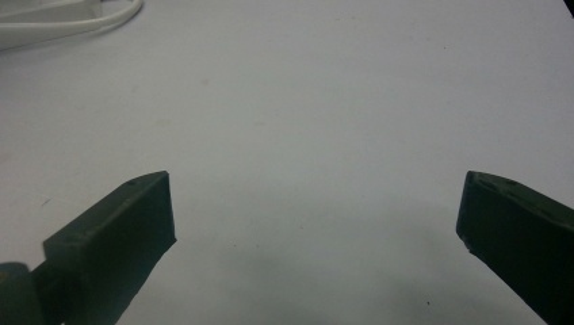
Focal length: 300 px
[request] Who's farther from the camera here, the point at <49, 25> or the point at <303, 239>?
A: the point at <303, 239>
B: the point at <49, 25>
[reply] B
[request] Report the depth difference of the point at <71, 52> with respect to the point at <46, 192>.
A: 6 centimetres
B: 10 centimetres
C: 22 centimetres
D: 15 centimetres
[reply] B
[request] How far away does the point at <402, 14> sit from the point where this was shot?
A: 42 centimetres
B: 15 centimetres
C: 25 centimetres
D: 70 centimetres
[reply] C
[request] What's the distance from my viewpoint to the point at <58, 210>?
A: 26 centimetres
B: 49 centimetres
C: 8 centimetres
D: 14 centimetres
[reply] D
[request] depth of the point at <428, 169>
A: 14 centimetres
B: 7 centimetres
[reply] A
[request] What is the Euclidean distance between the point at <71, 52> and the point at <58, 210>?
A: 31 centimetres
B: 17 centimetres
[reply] B
